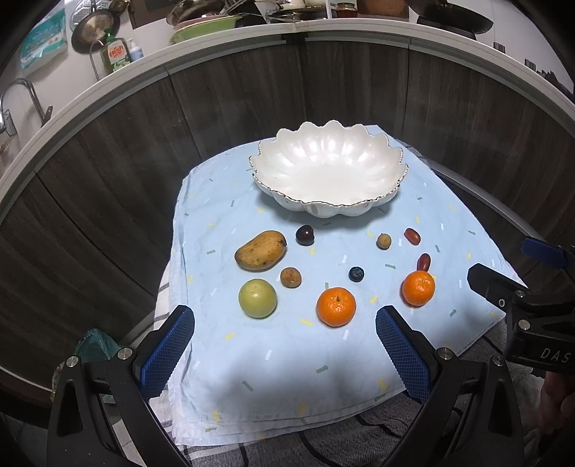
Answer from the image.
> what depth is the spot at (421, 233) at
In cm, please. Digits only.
31.1
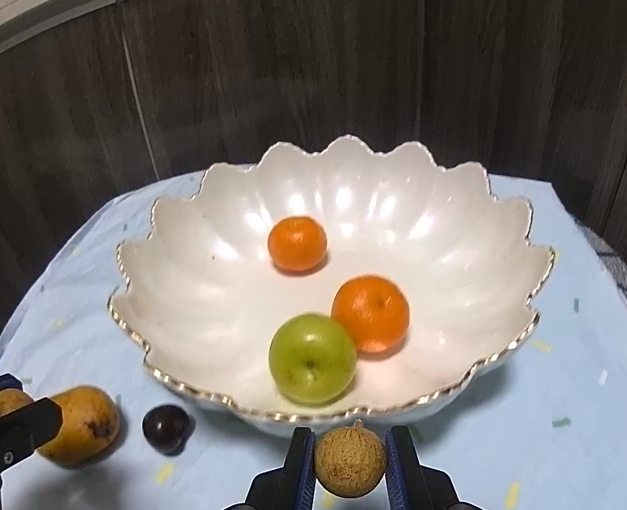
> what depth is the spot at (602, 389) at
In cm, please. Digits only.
19.4
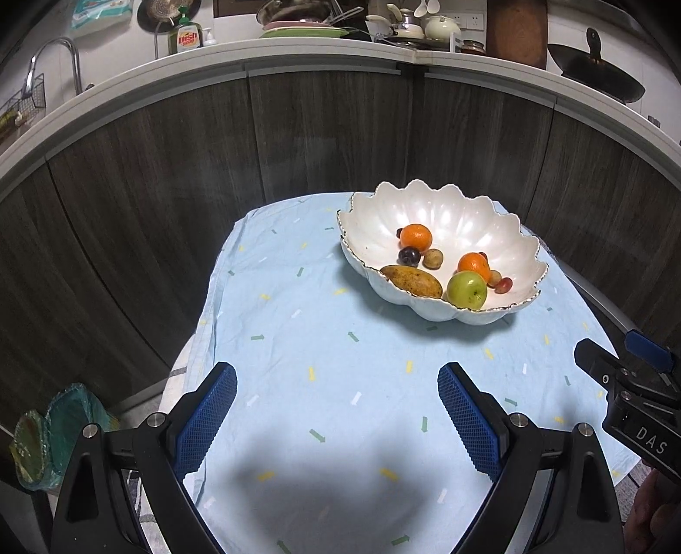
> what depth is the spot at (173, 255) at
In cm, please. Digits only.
47.1
